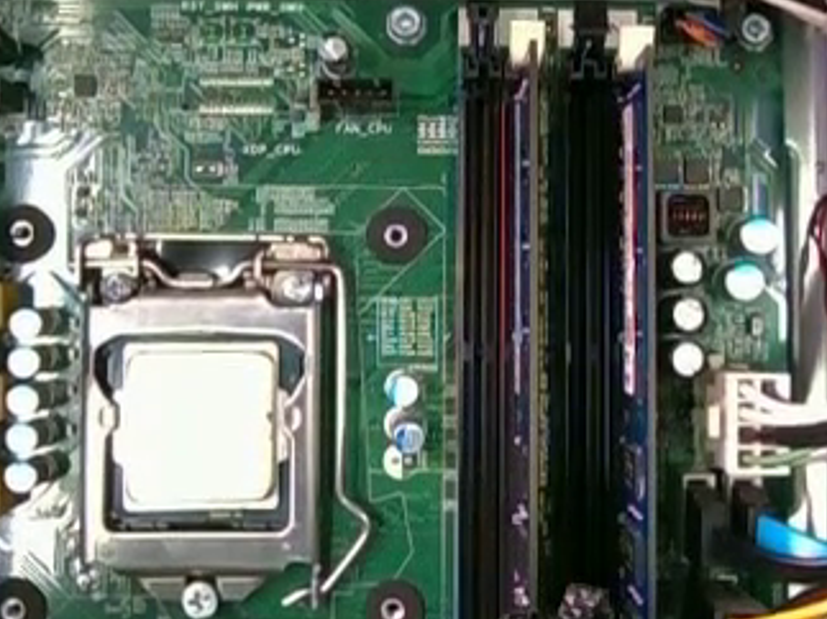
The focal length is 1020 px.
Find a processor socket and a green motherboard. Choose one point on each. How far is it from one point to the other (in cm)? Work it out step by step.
Processor socket: at (195, 428), depth ≈ 19.8 cm
Green motherboard: at (185, 121), depth ≈ 20.7 cm
Difference across the image ≈ 6.2 cm
Depth difference = 20.7 - 19.8 = 0.9 cm
Total distance = sqrt(difference across the image^2 + depth difference^2) = sqrt(6.2^2 + 0.9^2) = 6.3 cm
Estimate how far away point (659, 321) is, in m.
0.202
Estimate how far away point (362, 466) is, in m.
0.205
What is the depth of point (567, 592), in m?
0.193
